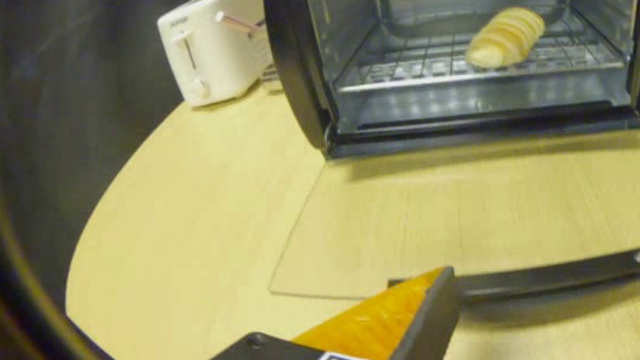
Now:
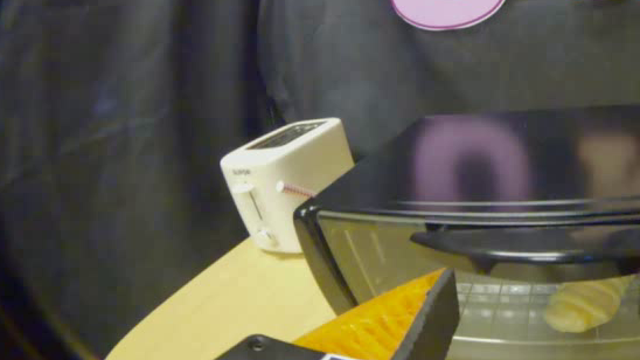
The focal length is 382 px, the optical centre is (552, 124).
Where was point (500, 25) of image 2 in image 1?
out of view
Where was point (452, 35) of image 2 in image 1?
out of view
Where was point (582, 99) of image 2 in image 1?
out of view
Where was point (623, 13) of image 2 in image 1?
out of view
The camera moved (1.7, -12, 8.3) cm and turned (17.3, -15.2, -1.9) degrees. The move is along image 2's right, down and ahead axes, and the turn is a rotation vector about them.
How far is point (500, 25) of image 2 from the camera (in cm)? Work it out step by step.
Match in image 1: out of view, so can't triangulate
Depth by eye ≈ 66.7 cm
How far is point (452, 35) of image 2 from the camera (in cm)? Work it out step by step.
Match in image 1: out of view, so can't triangulate
Depth by eye ≈ 68.3 cm
